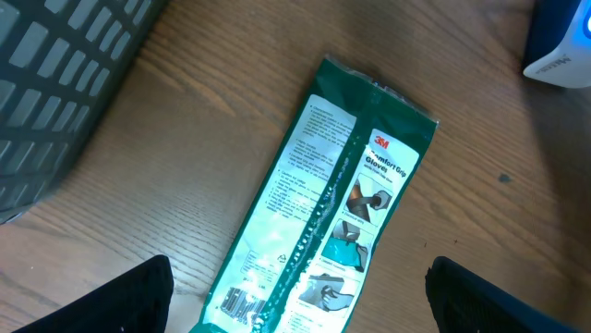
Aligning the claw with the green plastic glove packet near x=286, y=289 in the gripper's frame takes 1.0 cm left and 15.5 cm down.
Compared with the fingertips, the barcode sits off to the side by 5.1 cm left.
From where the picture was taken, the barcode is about 28.0 cm away.
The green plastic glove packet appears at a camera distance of 28.1 cm.
